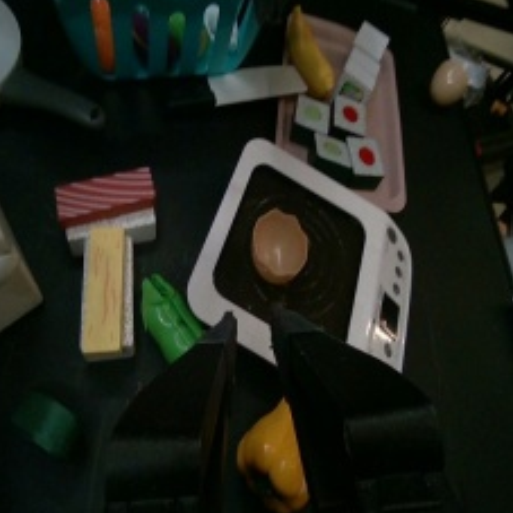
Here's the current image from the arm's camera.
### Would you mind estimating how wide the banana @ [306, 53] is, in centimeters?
The banana @ [306, 53]: about 3.1 centimeters.

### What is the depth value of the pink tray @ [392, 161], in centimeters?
40.0 centimeters or so.

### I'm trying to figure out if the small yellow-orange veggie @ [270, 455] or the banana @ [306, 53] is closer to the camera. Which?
The small yellow-orange veggie, by the look of it.

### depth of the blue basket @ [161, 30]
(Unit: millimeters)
I'd say 320 millimeters.

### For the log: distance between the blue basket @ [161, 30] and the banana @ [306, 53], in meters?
My estimate is 0.170 meters.

